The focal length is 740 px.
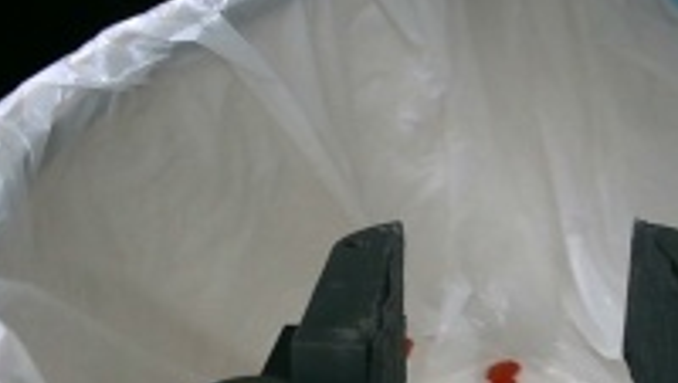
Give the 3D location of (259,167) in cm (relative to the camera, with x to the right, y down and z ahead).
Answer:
(-2.3, -0.7, 22.7)

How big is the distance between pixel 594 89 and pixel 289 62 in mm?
95

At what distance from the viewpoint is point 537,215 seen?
27.6 cm

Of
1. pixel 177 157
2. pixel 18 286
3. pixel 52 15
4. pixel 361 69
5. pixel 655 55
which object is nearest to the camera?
pixel 18 286

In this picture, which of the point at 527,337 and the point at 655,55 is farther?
the point at 527,337

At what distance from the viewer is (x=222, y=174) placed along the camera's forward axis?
0.220 m

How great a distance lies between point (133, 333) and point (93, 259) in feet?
0.103

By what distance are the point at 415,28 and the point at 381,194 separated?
0.067 metres

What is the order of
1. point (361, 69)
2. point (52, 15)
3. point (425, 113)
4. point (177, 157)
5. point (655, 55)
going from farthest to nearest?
1. point (52, 15)
2. point (425, 113)
3. point (361, 69)
4. point (177, 157)
5. point (655, 55)

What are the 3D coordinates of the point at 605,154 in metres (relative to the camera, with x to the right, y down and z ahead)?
(0.089, -0.013, 0.238)

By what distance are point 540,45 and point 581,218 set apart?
0.227ft

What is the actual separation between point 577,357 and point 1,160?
0.757 feet

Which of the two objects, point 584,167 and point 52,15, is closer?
point 584,167

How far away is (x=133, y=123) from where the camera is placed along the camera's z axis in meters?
0.188

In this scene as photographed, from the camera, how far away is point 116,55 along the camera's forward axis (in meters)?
0.179

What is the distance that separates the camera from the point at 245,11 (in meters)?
0.195

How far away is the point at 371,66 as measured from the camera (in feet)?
0.758

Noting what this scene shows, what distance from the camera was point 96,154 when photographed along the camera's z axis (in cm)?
18.3

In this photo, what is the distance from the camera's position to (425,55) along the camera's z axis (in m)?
0.235

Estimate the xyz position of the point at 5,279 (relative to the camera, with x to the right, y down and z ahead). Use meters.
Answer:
(-0.061, 0.017, 0.147)

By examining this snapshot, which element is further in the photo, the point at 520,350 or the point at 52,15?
the point at 52,15

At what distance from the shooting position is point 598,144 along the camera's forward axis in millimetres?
238

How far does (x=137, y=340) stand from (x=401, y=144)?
4.21 inches
